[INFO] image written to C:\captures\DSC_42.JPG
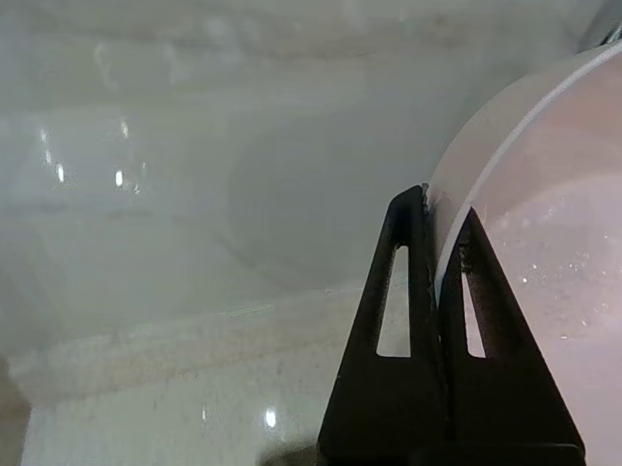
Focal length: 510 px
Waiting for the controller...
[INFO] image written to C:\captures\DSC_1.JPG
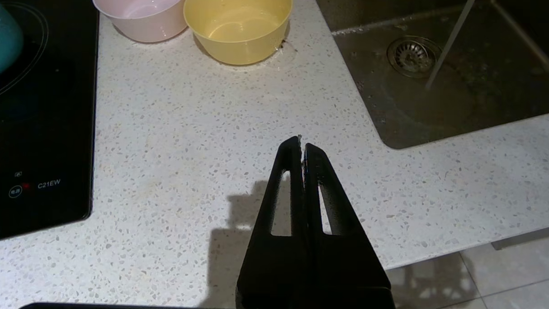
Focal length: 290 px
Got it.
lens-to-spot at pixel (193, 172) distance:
30cm
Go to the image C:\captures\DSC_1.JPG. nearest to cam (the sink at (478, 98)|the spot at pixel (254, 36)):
the spot at pixel (254, 36)
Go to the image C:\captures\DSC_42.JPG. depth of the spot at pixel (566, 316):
18cm
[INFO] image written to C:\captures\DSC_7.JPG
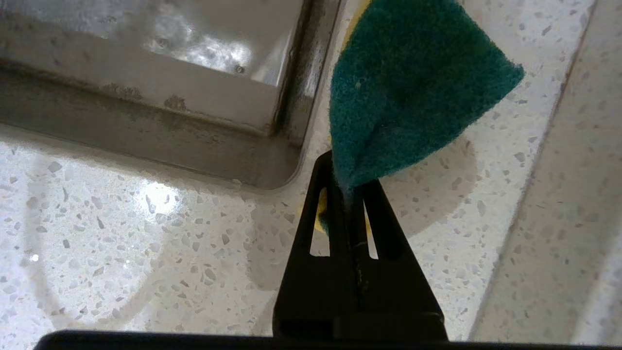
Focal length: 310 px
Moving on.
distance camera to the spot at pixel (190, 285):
14cm
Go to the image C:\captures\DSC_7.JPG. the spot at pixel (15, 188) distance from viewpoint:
12cm
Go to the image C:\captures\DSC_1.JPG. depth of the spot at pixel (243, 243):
26cm
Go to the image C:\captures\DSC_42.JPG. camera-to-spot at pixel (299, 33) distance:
34cm
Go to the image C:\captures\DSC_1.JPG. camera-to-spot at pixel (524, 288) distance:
93cm
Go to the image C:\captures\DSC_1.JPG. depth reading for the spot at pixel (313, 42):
37cm
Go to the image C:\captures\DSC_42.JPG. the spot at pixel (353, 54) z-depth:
36cm
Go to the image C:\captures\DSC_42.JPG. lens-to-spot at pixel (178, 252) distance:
42cm
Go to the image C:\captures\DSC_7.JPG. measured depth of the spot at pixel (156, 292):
13cm
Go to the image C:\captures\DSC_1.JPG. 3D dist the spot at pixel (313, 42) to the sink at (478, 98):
43cm
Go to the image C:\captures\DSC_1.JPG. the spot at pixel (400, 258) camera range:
25cm
